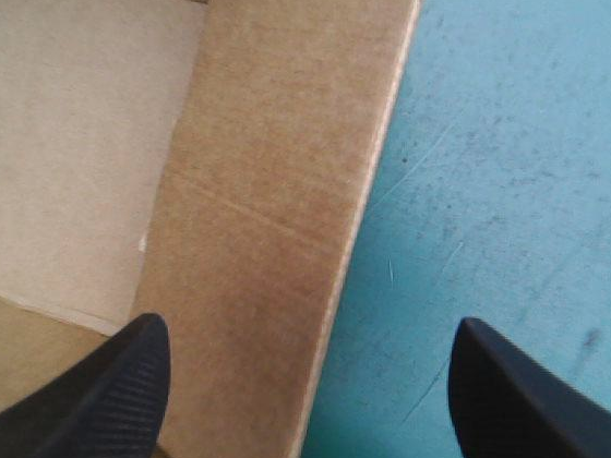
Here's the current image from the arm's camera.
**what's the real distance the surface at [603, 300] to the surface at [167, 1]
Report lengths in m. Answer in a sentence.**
The vector from the surface at [603, 300] to the surface at [167, 1] has a length of 0.26 m.

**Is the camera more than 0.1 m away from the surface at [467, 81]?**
yes

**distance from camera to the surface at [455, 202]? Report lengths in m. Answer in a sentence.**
Measured from the camera, the surface at [455, 202] is 0.27 m away.

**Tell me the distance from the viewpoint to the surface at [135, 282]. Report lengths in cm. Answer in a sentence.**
Seen from the camera, the surface at [135, 282] lies at a depth of 28 cm.

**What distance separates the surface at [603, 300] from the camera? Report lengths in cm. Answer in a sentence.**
The surface at [603, 300] has a depth from the camera of 26 cm.

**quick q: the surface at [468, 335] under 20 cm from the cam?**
yes

